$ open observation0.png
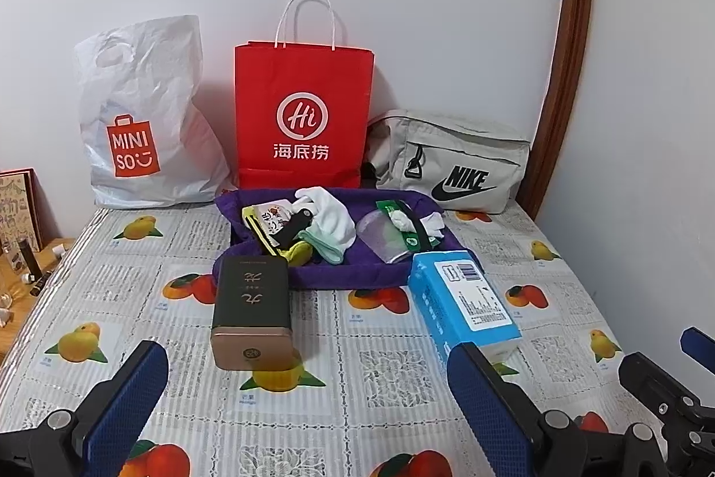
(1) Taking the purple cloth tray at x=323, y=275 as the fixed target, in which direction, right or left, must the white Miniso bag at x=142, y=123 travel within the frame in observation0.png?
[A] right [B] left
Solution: A
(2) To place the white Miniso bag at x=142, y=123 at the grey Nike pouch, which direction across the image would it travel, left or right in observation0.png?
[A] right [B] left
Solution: A
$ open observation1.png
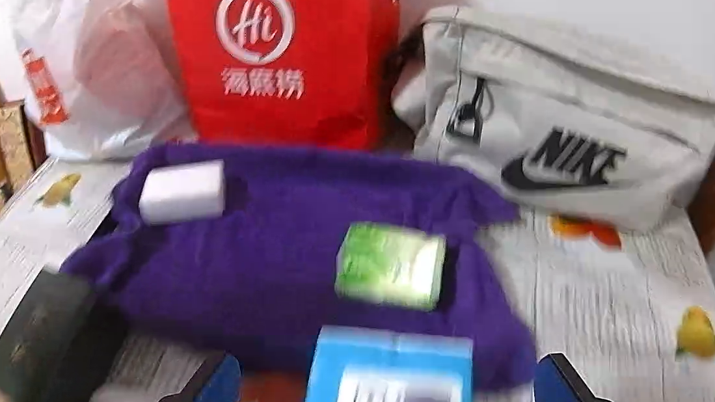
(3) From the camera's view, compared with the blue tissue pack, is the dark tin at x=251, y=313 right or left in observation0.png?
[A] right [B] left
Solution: B
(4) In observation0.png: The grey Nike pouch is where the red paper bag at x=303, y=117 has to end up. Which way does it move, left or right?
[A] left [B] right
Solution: B
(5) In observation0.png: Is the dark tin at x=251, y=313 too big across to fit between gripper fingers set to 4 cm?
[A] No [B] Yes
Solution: B
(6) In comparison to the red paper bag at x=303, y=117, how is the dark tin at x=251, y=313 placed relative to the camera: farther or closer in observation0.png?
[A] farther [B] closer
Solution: B
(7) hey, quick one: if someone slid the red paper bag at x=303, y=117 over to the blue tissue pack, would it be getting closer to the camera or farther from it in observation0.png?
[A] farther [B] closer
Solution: B
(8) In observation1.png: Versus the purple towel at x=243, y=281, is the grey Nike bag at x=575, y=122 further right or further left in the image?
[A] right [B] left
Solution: A
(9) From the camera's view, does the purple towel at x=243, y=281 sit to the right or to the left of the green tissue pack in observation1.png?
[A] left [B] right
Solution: A
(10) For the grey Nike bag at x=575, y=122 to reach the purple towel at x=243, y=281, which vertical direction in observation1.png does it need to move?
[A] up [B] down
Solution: B
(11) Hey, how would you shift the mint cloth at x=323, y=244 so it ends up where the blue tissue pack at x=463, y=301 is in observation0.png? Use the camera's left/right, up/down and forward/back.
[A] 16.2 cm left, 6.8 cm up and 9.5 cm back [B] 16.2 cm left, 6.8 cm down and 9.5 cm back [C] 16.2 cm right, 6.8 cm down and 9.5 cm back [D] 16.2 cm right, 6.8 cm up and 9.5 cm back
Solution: C
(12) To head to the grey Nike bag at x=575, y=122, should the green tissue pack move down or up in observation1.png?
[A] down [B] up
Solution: B
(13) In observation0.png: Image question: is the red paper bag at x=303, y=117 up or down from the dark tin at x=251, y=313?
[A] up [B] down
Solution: A
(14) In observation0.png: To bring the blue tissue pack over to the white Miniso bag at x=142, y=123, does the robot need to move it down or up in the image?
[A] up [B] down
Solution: A
